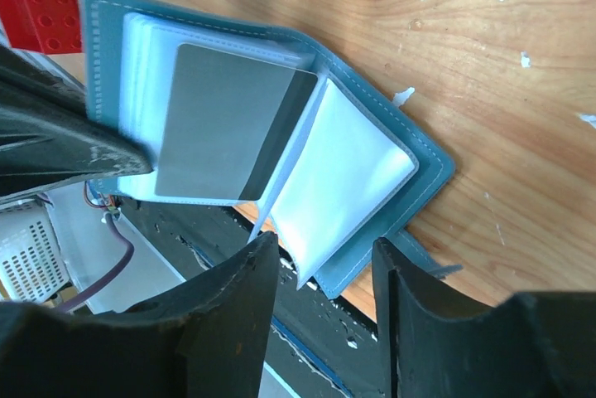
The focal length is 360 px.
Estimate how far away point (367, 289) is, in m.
0.190
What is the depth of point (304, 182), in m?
0.173
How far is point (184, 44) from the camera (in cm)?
11.9
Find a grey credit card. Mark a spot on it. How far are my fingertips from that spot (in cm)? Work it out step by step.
Where the fingertips would meet: at (324, 240), depth ≈ 14.9 cm
Grey credit card: at (240, 95), depth ≈ 14.1 cm
Forward = object depth − fingertip depth = 14.1 − 14.9 = -0.8 cm
Right of the fingertips ≈ -3.3 cm
Down from the fingertips ≈ -5.8 cm
Total distance = √(forward² + right² + down²) = √((-0.8)² + (-3.3)² + (-5.8)²) = 6.7 cm
